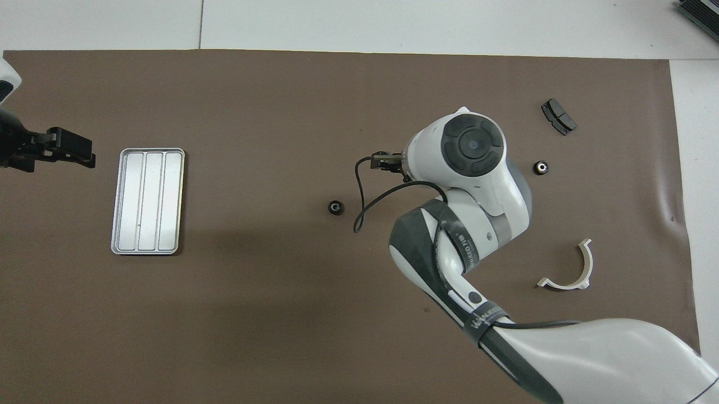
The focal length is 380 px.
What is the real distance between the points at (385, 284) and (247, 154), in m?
0.43
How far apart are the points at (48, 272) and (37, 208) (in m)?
0.15
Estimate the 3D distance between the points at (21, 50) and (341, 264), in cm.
93.5
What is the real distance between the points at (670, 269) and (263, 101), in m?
1.00
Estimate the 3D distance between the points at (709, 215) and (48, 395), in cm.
151.5
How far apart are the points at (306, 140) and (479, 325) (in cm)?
62.0
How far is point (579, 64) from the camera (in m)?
0.93
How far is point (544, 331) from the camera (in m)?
0.39
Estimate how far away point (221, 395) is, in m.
0.82
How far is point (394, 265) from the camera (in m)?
0.47
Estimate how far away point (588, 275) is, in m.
0.85
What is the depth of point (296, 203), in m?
0.88
